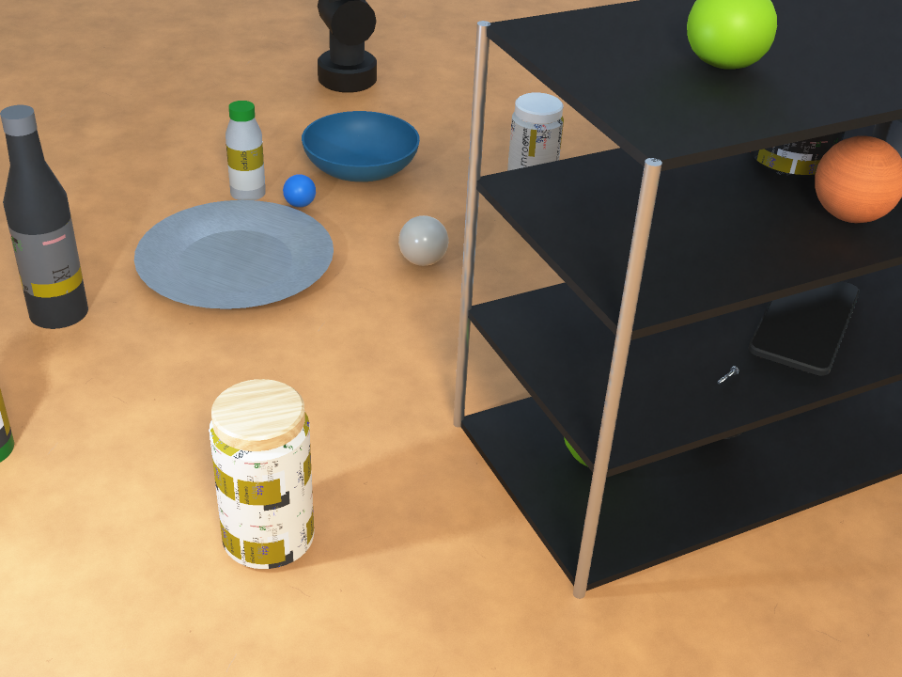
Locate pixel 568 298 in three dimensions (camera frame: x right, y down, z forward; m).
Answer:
(0.106, -0.036, 1.016)

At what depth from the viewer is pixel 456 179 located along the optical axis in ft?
4.77

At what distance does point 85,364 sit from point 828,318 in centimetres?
71.1

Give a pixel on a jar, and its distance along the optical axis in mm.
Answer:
(262, 473), 859 mm

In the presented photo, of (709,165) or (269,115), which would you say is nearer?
(709,165)

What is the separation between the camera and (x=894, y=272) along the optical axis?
107.3 cm

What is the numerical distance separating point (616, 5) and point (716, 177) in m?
0.17

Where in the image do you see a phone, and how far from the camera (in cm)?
(805, 327), 98.3 cm

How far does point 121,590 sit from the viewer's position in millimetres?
909

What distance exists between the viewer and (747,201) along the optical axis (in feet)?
2.98

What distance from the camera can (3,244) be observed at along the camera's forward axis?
1291 mm

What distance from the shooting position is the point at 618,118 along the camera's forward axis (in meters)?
0.72

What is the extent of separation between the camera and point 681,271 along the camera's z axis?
82.4 cm

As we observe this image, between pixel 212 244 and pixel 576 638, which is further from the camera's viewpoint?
pixel 212 244

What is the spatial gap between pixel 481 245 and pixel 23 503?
594mm

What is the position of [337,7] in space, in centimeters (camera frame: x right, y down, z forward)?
(-15.6, -45.5, 155.8)

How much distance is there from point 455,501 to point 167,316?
0.40m

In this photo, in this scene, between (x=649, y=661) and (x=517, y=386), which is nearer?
(x=649, y=661)

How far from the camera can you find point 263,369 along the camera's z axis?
3.721 feet
